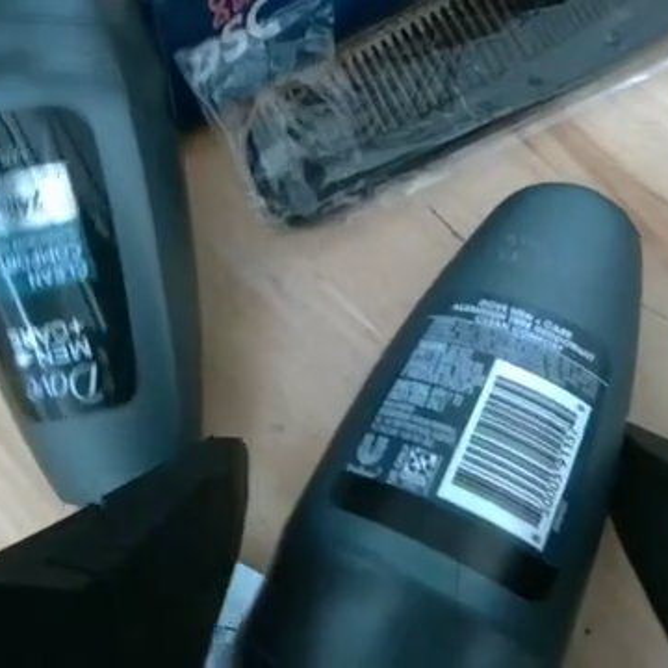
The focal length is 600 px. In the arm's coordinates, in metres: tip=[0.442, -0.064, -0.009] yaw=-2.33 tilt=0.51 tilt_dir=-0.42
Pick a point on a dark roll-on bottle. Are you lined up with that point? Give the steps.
Dark roll-on bottle: pixel (442, 535)
Spot straight below the gripper: (422, 445)
Error right in the picture: about 0.006 m
Error up in the picture: about -0.009 m
Picture right, in the arm's axes = (cos(yaw), sin(yaw)) = (cos(-2.33), sin(-2.33)) = (-0.688, -0.725)
Picture up, in the arm's axes = (-sin(yaw), cos(yaw)) = (0.725, -0.688)
Move = error right * picture right + error up * picture up = 0.006 * (-0.688, -0.725) + (-0.009) * (0.725, -0.688) = (-0.011, 0.002) m
Target = tip + move = (0.442, -0.064) + (-0.011, 0.002) = (0.431, -0.062) m
Distance to move = sqrt((-0.011)^2 + 0.002^2) = 0.011 m
Lined up (within 0.02 m)? 0.011 < 0.02, so yes
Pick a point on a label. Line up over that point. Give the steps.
Label: pixel (13, 167)
Spot straight below the gripper: (422, 445)
Error right in the picture: about -0.054 m
Error up in the picture: about 0.040 m
Picture right, in the arm's axes = (cos(yaw), sin(yaw)) = (cos(-2.33), sin(-2.33)) = (-0.688, -0.725)
Picture up, in the arm's axes = (-sin(yaw), cos(yaw)) = (0.725, -0.688)
Move = error right * picture right + error up * picture up = -0.054 * (-0.688, -0.725) + 0.040 * (0.725, -0.688) = (0.066, 0.012) m
Target = tip + move = (0.442, -0.064) + (0.066, 0.012) = (0.508, -0.052) m
Distance to move = sqrt(0.066^2 + 0.012^2) = 0.067 m
Lined up before moving (within 0.02 m)? 0.067 >= 0.02, so no
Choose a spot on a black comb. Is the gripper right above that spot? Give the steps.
Black comb: pixel (470, 58)
Spot straight below the gripper: (422, 445)
Error right in the picture: about 0.011 m
Error up in the picture: about 0.067 m
Picture right, in the arm's axes = (cos(yaw), sin(yaw)) = (cos(-2.33), sin(-2.33)) = (-0.688, -0.725)
Picture up, in the arm's axes = (-sin(yaw), cos(yaw)) = (0.725, -0.688)
Move = error right * picture right + error up * picture up = 0.011 * (-0.688, -0.725) + 0.067 * (0.725, -0.688) = (0.041, -0.054) m
Target = tip + move = (0.442, -0.064) + (0.041, -0.054) = (0.483, -0.118) m
Distance to move = sqrt(0.041^2 + (-0.054)^2) = 0.068 m
Lined up (within 0.02 m)? 0.068 >= 0.02, so no
